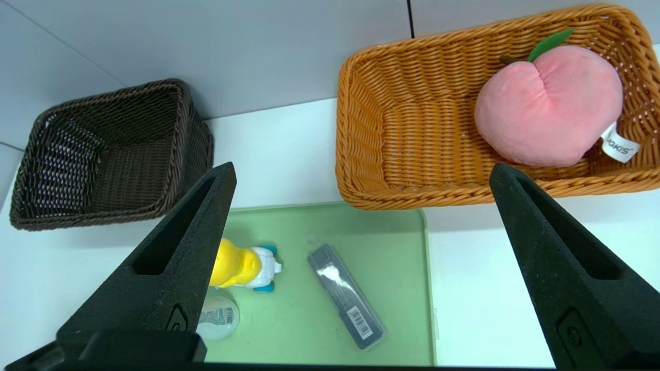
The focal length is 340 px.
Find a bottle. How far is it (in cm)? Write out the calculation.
Pixel: (218, 317)
Opposite edges: (213, 340), (225, 298)
Size in the image = √((225 − 213)² + (340 − 298)²) = 44 px
Physical size ≈ 5.7 cm
Depth = focal length × physical size ÷ size in the image = 340 × 5.7 ÷ 44 = 44.0 cm
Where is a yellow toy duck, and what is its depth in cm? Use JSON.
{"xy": [246, 267], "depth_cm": 38.4}
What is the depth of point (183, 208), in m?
0.092
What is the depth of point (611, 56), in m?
0.327
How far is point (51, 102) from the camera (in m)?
0.529
